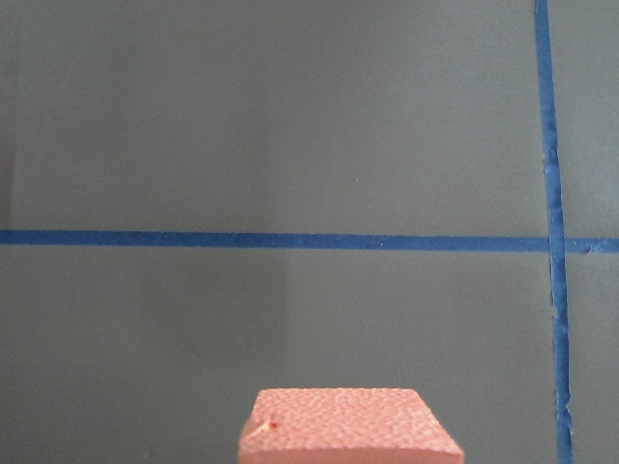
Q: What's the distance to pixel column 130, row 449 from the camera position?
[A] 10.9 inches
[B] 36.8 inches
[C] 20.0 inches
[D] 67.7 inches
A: A
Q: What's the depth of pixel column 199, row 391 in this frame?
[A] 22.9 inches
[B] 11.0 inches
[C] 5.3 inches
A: B
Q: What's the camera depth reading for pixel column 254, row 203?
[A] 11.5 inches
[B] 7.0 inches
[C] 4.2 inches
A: A
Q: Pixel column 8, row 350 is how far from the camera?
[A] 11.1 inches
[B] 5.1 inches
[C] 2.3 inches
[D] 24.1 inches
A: A
